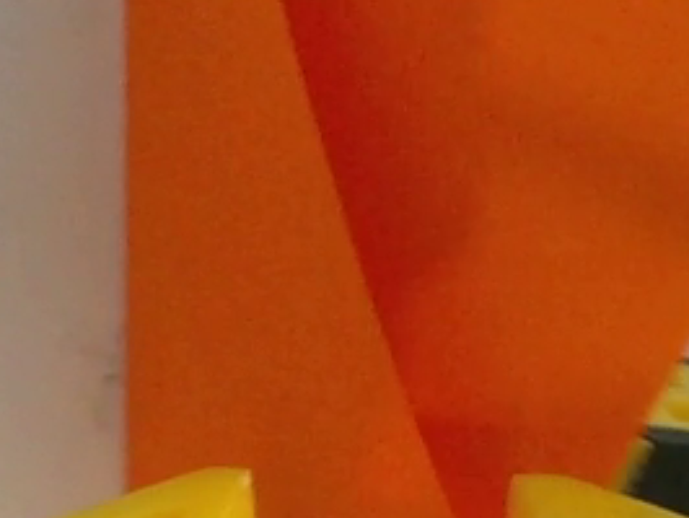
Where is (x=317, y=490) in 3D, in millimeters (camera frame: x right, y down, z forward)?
(-3, 23, 102)

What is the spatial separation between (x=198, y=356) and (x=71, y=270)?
0.73 inches

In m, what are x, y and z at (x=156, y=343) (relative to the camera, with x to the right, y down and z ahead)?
(-0.021, 0.009, 0.117)

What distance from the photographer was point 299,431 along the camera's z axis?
103mm

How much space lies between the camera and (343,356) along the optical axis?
3.89 inches

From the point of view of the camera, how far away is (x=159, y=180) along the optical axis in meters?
0.114

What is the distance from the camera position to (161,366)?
0.117 meters

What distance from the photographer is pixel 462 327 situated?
0.098 meters

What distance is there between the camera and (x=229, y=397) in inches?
4.30

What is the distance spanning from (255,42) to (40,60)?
0.026 meters

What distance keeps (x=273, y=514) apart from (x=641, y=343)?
0.135ft

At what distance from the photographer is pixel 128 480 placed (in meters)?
0.125

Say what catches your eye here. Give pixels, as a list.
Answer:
- paper (534,112)

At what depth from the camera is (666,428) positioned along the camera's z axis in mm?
122
